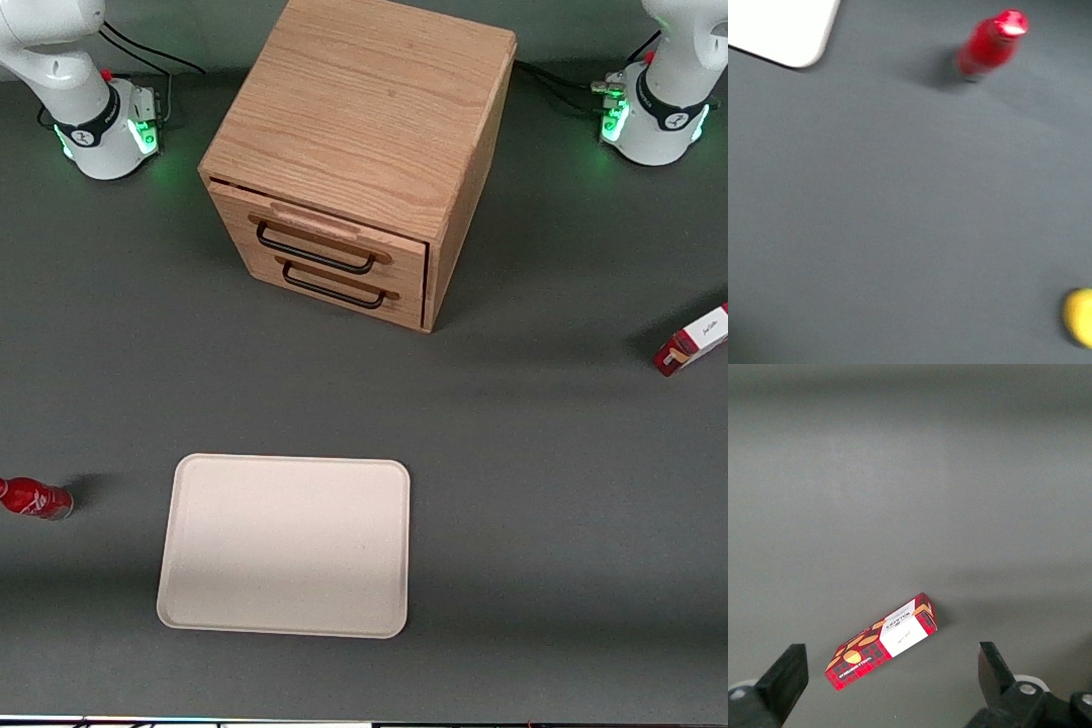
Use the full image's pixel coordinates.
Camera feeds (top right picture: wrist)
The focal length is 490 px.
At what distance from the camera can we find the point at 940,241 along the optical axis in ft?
2.21

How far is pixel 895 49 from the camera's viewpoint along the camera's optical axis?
2.164ft

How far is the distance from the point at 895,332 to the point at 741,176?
0.30m

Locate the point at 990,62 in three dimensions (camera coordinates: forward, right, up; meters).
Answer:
(0.563, 0.089, 0.133)

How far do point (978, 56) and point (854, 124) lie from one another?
0.620 ft

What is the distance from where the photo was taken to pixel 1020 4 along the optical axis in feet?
2.19

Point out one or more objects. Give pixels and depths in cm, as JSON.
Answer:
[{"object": "red bottle", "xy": [991, 43], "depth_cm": 52.2}, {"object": "yellow lemon-like fruit", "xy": [1091, 316], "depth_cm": 64.7}]

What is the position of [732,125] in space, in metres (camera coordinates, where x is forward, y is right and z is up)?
(0.647, -0.237, 0.074)

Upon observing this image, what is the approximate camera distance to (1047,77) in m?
0.68

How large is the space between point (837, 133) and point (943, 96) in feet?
0.49

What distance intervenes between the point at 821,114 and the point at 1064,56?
33.6 cm

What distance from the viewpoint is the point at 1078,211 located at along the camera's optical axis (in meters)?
0.69

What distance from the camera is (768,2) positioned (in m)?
0.64

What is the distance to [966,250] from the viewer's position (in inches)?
26.61

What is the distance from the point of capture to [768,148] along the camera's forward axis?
0.65 metres
